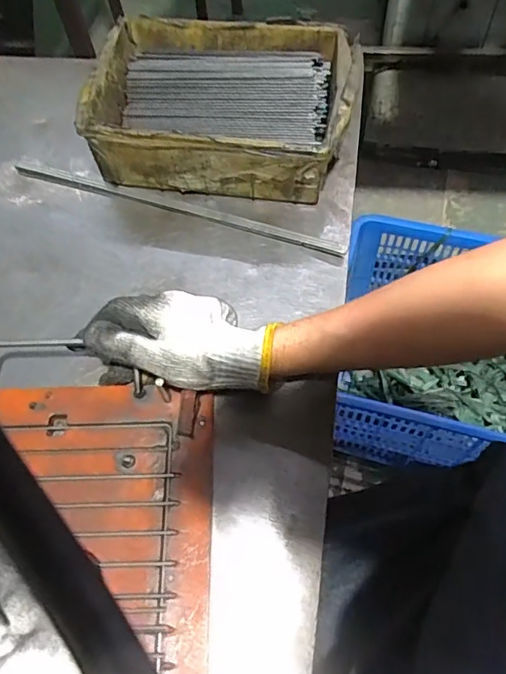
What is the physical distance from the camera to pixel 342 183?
519 millimetres

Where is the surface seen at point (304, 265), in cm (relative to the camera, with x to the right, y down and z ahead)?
(4.8, -6.7, 47.5)

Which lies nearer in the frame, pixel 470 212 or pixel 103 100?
pixel 103 100

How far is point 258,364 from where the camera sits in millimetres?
380

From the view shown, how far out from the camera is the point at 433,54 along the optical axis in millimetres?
1464

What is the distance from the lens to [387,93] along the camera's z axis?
1502 mm

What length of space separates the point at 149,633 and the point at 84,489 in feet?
0.352

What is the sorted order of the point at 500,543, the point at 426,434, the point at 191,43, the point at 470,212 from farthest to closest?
the point at 470,212 → the point at 426,434 → the point at 191,43 → the point at 500,543

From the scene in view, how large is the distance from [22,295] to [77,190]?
0.429ft

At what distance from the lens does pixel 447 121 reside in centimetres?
147.1

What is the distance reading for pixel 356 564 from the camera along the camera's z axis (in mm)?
478

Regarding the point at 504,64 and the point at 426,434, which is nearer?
the point at 426,434

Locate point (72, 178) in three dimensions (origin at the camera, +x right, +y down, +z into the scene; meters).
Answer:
(-0.189, -0.166, 0.533)

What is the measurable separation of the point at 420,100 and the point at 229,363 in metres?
1.423

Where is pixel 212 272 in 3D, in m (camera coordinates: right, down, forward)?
(-0.037, -0.060, 0.476)

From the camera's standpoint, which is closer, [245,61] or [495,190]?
[245,61]

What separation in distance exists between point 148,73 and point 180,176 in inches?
4.93

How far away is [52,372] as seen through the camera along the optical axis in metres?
0.439

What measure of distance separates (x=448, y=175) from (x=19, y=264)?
124.3 centimetres

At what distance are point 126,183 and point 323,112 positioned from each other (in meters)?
0.214

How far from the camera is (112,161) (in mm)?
498

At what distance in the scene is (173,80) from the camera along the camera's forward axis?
524 millimetres

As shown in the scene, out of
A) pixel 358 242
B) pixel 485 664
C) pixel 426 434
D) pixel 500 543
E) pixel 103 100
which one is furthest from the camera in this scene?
pixel 358 242
